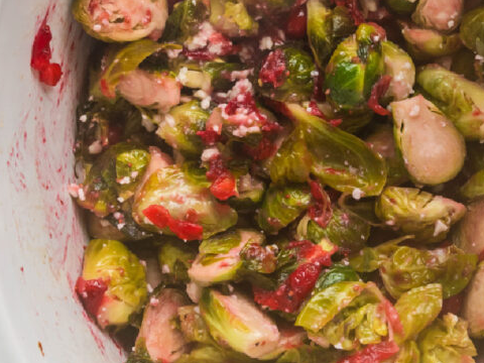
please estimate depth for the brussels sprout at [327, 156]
I'd say 46.5 centimeters.

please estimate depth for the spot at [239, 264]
I'd say 45.6 centimeters.

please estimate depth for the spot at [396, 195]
I'd say 46.4 centimeters.

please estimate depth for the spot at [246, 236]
I'd say 46.6 centimeters.

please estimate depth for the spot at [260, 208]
I'd say 47.2 centimeters.

